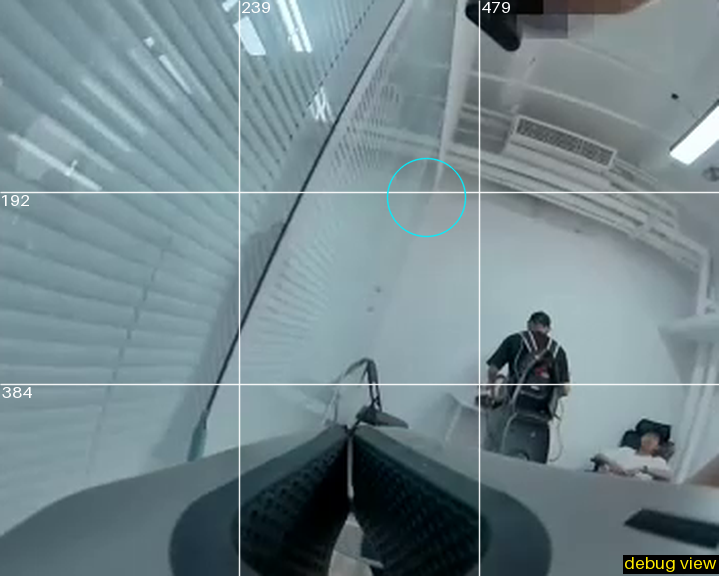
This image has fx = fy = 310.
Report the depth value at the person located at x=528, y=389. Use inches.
68.0 in
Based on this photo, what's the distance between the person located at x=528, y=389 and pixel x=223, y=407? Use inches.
72.0 in
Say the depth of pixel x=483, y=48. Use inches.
79.4 in
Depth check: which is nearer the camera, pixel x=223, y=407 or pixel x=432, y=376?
Pixel x=223, y=407
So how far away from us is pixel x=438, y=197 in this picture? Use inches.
109.6 in
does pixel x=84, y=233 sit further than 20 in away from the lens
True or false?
False
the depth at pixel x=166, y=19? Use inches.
6.2 in
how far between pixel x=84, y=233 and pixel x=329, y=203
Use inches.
17.1 in
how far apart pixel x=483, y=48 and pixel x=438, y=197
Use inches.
53.1 in
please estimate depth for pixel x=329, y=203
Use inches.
22.3 in
